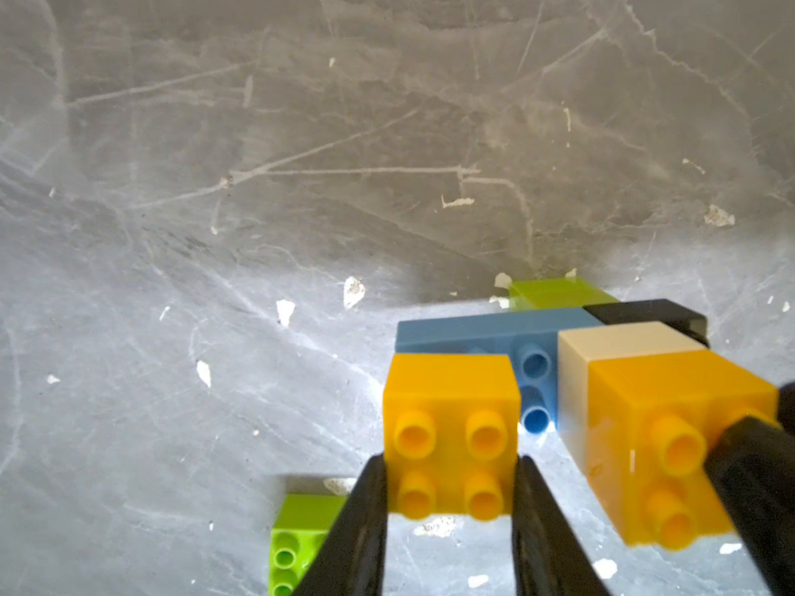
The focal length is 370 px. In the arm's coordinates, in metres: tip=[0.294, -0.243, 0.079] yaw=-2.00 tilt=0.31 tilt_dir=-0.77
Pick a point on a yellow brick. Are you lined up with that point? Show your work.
Yellow brick: pixel (453, 397)
Where the gripper would land: (443, 477)
Gap right in the picture: about 0.001 m
Gap up in the picture: about 0.025 m
Picture right, in the arm's axes = (cos(yaw), sin(yaw)) = (cos(-2.00), sin(-2.00)) = (-0.416, -0.909)
Picture up, in the arm's axes = (-sin(yaw), cos(yaw)) = (0.909, -0.416)
Move = gap right * picture right + gap up * picture up = 0.001 * (-0.416, -0.909) + 0.025 * (0.909, -0.416) = (0.022, -0.011) m
Goal = tip + move = (0.294, -0.243) + (0.022, -0.011) = (0.316, -0.254) m
Distance to move = sqrt(0.022^2 + (-0.011)^2) = 0.025 m
Lined up (within 0.02 m)? 0.025 >= 0.02, so no
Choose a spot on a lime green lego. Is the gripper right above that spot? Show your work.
Lime green lego: pixel (308, 514)
Where the gripper would land: (443, 477)
Gap right in the picture: about -0.054 m
Gap up in the picture: about -0.063 m
Picture right, in the arm's axes = (cos(yaw), sin(yaw)) = (cos(-2.00), sin(-2.00)) = (-0.416, -0.909)
Picture up, in the arm's axes = (-sin(yaw), cos(yaw)) = (0.909, -0.416)
Move = gap right * picture right + gap up * picture up = -0.054 * (-0.416, -0.909) + (-0.063) * (0.909, -0.416) = (-0.035, 0.075) m
Goal = tip + move = (0.294, -0.243) + (-0.035, 0.075) = (0.259, -0.168) m
Distance to move = sqrt((-0.035)^2 + 0.075^2) = 0.083 m
Lined up (within 0.02 m)? 0.083 >= 0.02, so no
